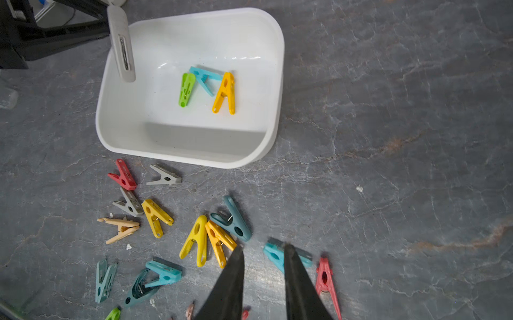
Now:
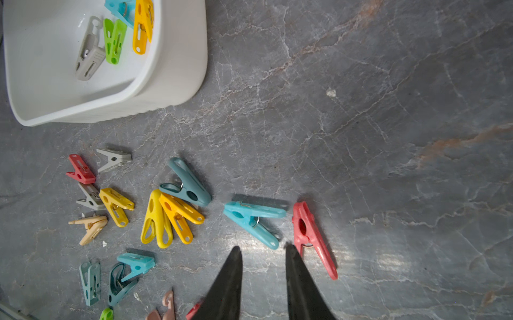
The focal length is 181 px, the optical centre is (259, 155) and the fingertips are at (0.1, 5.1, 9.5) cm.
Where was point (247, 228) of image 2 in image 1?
[279, 268]
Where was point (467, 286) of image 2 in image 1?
out of view
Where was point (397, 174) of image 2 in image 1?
[393, 256]
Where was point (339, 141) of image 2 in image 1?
[359, 223]
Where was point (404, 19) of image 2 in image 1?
[412, 160]
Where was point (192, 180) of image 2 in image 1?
[239, 218]
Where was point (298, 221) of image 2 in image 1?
[322, 273]
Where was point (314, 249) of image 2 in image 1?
[329, 295]
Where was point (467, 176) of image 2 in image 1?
[434, 269]
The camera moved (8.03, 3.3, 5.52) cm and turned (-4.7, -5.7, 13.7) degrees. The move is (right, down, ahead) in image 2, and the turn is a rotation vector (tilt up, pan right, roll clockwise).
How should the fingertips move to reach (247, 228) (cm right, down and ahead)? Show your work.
Same point in image 1: (279, 268)
Lens distortion: small
With the camera's turn undone = (279, 268) rotated by (4.7, 5.7, -13.7) degrees = (320, 241)
Parallax in x = 320 - 247 = 73 px
Pixels from centre = 320 - 259 = 61 px
Depth = (focal length * move right - pixels from centre * move ahead) / parallax = (181 * 8.03 - 61 * 5.52) / 73 = (1453.43 - 336.72) / 73 = 1116.71 / 73 = 15.3 cm
Right of the camera: about -1.0 cm
Down from the camera: about 5.8 cm
Offset = (right, down, depth) - fingertips = (-1.0, 5.8, 15.3) - (0.1, 5.1, 9.5) = (-1.1, 0.7, 5.8) cm
Would closing now pinch that exact spot? no
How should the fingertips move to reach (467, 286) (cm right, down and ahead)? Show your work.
Same point in image 1: out of view, so can't triangulate
Depth: about 10.9 cm
Right of the camera: about 12.5 cm
Down from the camera: about 7.4 cm
Offset = (right, down, depth) - fingertips = (12.5, 7.4, 10.9) - (0.1, 5.1, 9.5) = (12.4, 2.3, 1.4) cm
Would closing now pinch that exact spot? no
